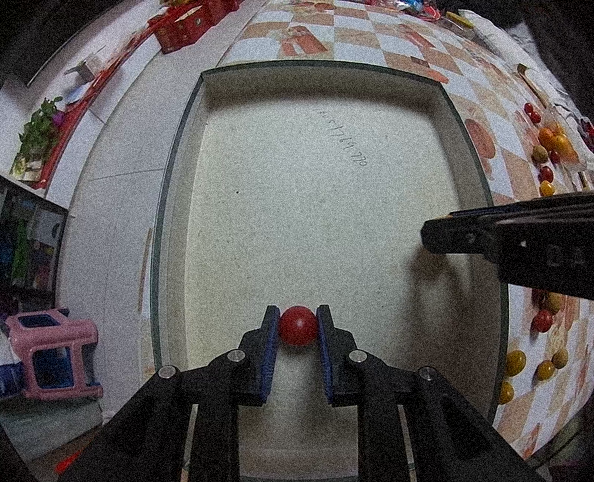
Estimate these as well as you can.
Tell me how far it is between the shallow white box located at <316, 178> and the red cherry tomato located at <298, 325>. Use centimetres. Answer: 9.3 centimetres
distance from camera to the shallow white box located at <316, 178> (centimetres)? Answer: 14.5 centimetres
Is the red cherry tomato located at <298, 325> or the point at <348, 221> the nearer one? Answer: the red cherry tomato located at <298, 325>
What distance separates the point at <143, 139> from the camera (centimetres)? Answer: 84.2 centimetres
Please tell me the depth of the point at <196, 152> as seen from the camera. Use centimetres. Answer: 15.0 centimetres
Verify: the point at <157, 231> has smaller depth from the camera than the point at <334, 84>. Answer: yes
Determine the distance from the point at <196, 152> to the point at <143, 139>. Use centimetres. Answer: 109.7 centimetres
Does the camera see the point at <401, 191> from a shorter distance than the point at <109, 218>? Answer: yes
